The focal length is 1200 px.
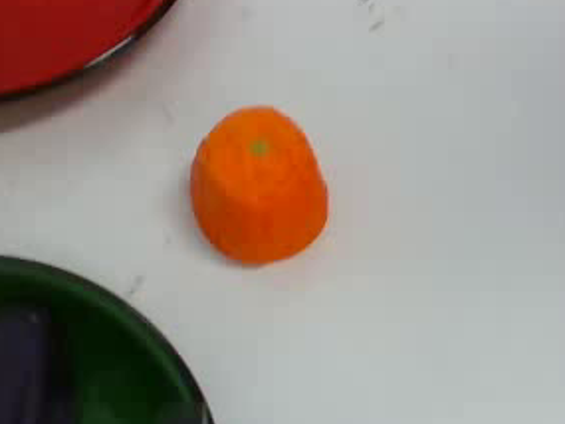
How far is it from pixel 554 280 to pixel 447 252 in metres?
0.048

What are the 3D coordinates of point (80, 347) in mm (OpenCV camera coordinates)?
(-84, 56, 492)

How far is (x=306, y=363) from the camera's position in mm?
511

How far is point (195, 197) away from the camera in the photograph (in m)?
0.525

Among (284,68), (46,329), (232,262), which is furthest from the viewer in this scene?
(284,68)

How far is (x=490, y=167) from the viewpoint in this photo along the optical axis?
1.837ft

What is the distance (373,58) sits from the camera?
590 mm

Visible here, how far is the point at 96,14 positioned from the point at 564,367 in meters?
0.280

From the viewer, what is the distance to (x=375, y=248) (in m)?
0.539

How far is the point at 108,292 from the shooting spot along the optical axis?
48.8cm

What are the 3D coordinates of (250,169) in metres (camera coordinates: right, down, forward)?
(-0.013, -0.018, 0.500)

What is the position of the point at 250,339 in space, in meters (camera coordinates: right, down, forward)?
(-0.014, 0.055, 0.516)

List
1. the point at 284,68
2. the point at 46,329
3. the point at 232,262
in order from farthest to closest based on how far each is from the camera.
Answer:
the point at 284,68, the point at 232,262, the point at 46,329

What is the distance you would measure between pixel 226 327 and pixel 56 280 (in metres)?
0.078

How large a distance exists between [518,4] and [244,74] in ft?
0.465

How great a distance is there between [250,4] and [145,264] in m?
0.153

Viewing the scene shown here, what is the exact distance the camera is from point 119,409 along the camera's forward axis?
48.8 cm

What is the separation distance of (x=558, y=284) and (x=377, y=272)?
8.0 cm

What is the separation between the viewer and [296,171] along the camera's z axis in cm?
50.4

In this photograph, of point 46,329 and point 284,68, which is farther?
point 284,68

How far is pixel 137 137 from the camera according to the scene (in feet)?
1.862

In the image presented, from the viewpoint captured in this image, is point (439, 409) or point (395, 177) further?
point (395, 177)

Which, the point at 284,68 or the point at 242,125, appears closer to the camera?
the point at 242,125
